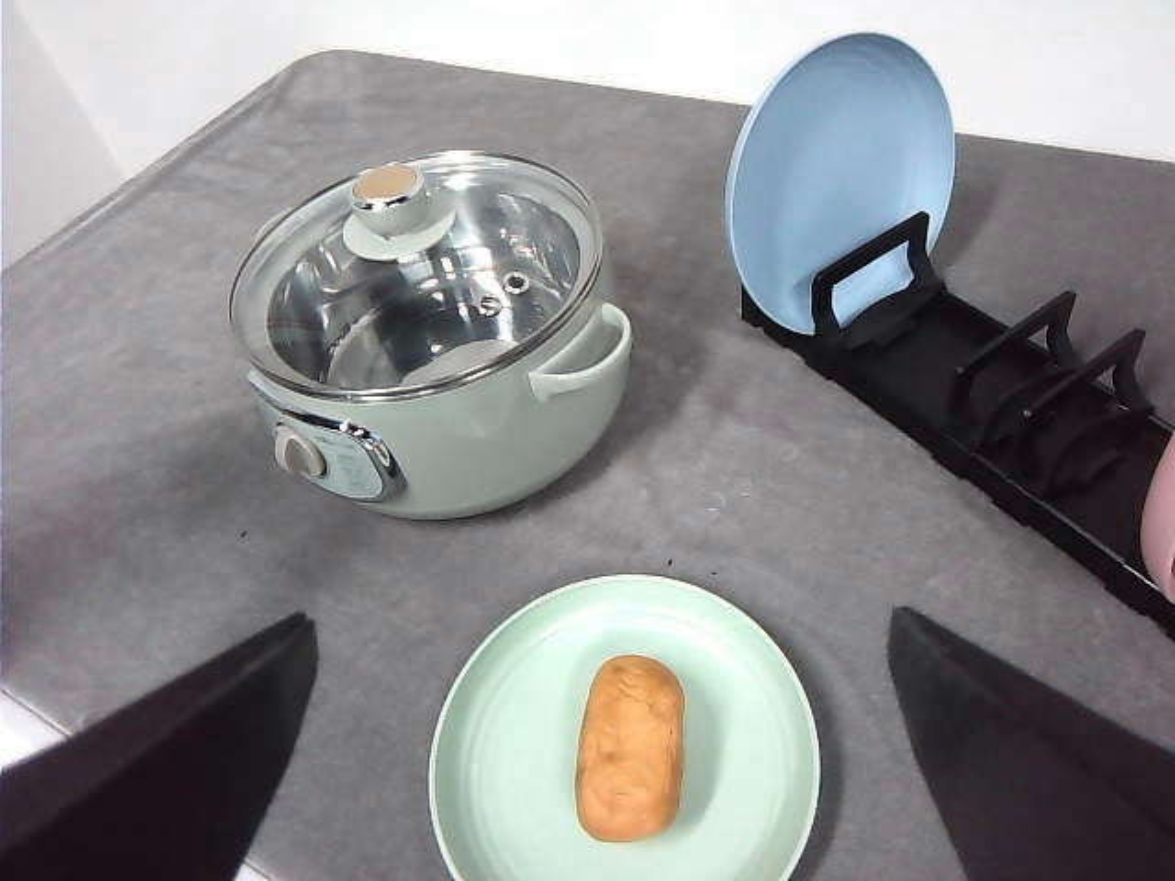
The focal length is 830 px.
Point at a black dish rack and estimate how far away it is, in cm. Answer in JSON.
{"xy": [981, 426], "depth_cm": 52.5}
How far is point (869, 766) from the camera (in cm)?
43.0
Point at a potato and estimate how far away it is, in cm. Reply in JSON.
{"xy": [634, 714], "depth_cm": 40.8}
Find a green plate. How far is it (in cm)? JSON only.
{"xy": [507, 725], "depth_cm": 46.1}
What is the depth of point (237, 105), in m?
1.01
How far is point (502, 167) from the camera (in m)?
0.59
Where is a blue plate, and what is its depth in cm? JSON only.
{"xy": [847, 145], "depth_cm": 58.3}
